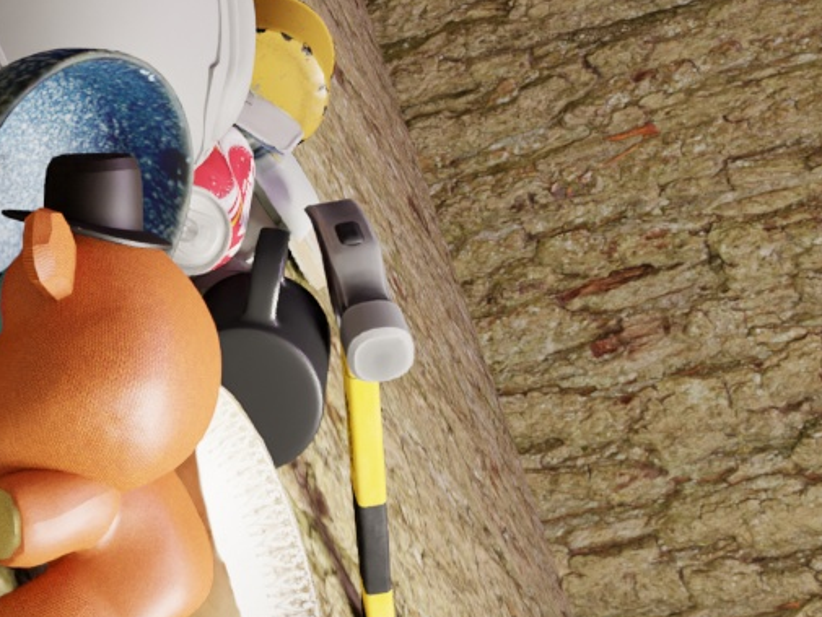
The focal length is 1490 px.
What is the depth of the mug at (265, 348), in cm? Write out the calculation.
Endpoints: (262, 229), (279, 466)
True size ≈ 12.1 cm
Size in the image = √((279 − 262)² + (466 − 229)²) = 238 px
Distance from the camera = focal length × true size / size in the image = 1490 × 12.1 / 238 = 75.8 cm
